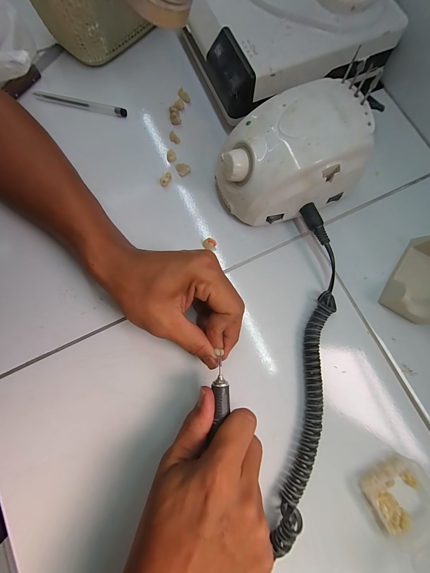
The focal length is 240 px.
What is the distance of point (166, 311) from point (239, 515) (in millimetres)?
147

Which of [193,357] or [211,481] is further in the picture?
[193,357]

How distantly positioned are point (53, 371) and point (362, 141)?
1.235 feet

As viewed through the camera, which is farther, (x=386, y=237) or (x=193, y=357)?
(x=386, y=237)

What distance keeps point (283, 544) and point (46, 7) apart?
0.605 metres

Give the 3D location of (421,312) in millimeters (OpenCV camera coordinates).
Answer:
(206, 26, 237)

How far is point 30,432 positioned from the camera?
23.7cm

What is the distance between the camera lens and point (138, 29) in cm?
32.6

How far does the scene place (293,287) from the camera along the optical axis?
10.58 inches

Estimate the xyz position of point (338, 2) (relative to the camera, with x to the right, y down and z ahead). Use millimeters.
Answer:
(124, -286, 241)

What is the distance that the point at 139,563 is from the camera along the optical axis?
157mm

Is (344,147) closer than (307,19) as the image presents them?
Yes

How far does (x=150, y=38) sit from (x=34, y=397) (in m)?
0.495

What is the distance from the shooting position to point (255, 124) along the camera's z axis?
0.225m

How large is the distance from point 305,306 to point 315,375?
0.071 meters

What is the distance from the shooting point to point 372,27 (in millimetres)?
249

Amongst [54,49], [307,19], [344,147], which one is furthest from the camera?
[54,49]

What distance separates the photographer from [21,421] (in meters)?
0.240

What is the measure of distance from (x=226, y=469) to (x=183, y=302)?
0.414 ft

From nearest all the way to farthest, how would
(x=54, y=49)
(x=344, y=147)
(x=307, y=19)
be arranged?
1. (x=344, y=147)
2. (x=307, y=19)
3. (x=54, y=49)

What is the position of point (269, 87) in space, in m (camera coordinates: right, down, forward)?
(0.060, -0.216, 0.259)

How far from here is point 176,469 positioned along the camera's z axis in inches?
7.11

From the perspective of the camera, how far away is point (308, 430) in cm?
22.5
